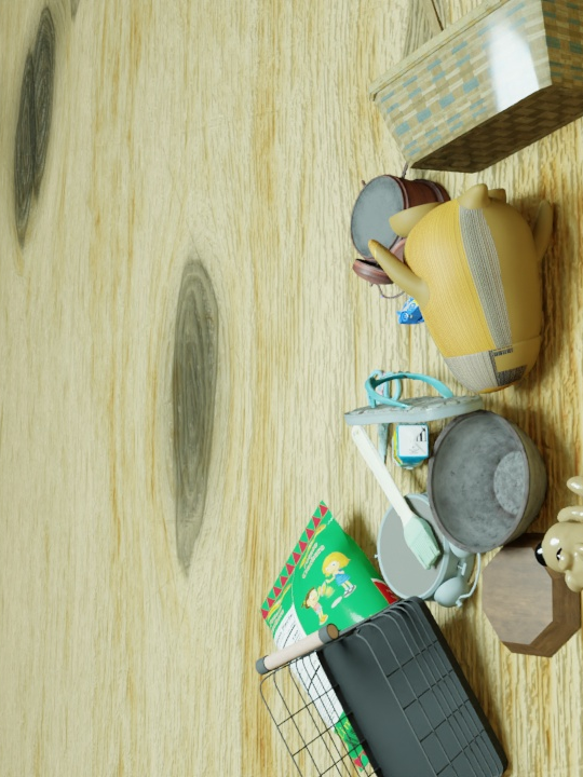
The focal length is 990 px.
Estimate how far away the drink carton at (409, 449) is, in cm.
110.7
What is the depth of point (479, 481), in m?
0.991
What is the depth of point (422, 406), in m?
1.052
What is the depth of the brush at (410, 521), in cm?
112.4
